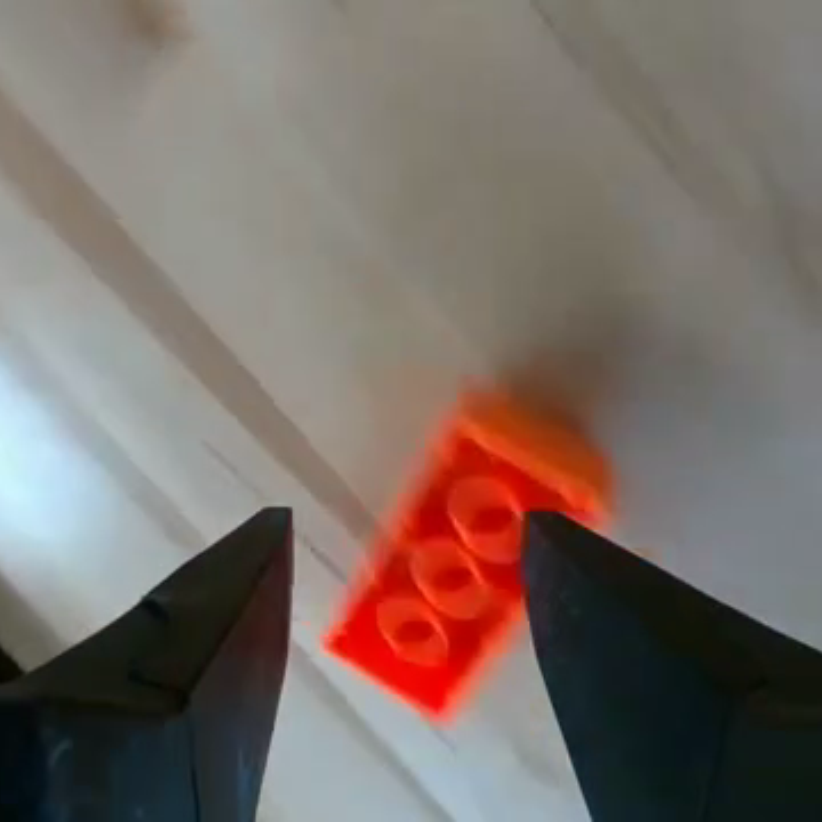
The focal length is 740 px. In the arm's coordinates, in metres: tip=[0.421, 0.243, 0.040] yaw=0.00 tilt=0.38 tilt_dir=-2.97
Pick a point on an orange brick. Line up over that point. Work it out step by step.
Orange brick: at (466, 555)
Where the gripper would land: (461, 474)
Gap right in the picture: about 0.002 m
Gap up in the picture: about -0.016 m
Picture right, in the arm's axes = (cos(yaw), sin(yaw)) = (cos(0.00), sin(0.00)) = (1.000, 0.000)
Picture up, in the arm's axes = (-sin(yaw), cos(yaw)) = (0.000, 1.000)
Move = gap right * picture right + gap up * picture up = 0.002 * (1.000, 0.000) + (-0.016) * (0.000, 1.000) = (0.002, -0.016) m
Target = tip + move = (0.421, 0.243) + (0.002, -0.016) = (0.423, 0.227) m
Length of the move = sqrt(0.002^2 + (-0.016)^2) = 0.016 m
Lined up to begin with (within 0.02 m)? 0.016 < 0.02, so yes
